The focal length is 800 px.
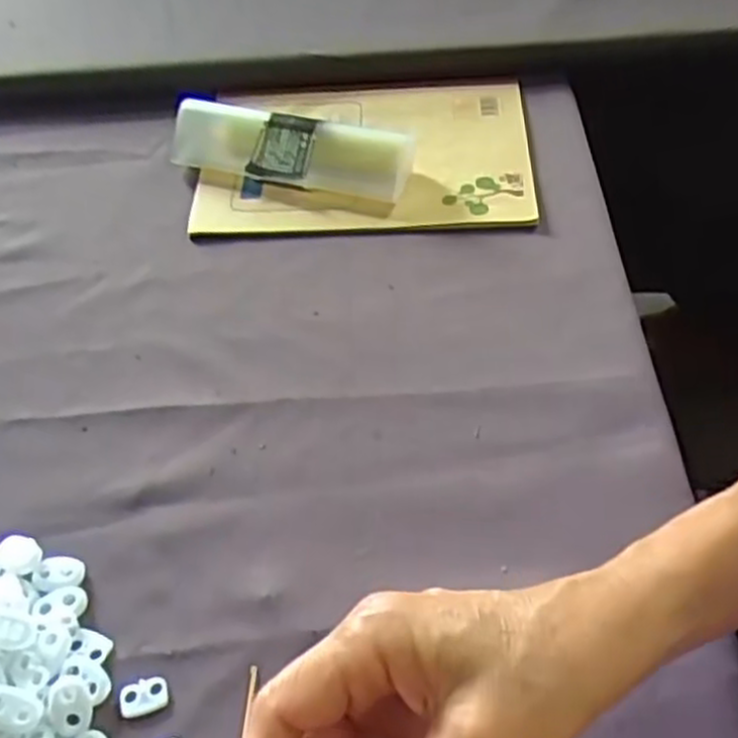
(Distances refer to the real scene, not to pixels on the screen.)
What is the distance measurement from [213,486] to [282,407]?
5.2cm

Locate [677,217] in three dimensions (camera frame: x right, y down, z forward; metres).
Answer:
(0.262, -0.128, 0.672)

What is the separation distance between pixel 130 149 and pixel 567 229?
0.295 meters

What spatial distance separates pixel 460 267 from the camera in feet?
1.502

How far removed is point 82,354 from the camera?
44.3 cm

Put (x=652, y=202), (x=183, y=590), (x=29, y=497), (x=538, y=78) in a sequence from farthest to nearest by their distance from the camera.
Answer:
(x=652, y=202) → (x=538, y=78) → (x=29, y=497) → (x=183, y=590)

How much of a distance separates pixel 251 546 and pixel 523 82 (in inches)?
15.12

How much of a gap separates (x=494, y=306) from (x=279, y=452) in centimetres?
14.4

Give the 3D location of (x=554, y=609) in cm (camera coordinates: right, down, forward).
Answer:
(5.4, 7.0, 23.1)

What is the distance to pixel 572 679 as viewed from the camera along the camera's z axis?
8.70 inches

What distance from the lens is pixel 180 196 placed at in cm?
51.9

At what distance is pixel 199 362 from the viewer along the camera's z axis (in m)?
0.429

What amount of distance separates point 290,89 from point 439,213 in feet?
0.574

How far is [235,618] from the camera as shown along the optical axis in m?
0.339

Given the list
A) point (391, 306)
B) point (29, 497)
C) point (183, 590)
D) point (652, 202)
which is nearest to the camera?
point (183, 590)

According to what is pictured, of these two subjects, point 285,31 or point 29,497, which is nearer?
point 29,497

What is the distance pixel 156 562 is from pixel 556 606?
198 millimetres

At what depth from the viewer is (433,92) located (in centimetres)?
55.8

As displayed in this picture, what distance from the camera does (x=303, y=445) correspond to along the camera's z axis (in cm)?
38.9

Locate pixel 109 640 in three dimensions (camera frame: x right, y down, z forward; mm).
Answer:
(-108, 114, 340)

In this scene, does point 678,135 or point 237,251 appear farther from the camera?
point 678,135

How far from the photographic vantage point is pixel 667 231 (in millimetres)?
692
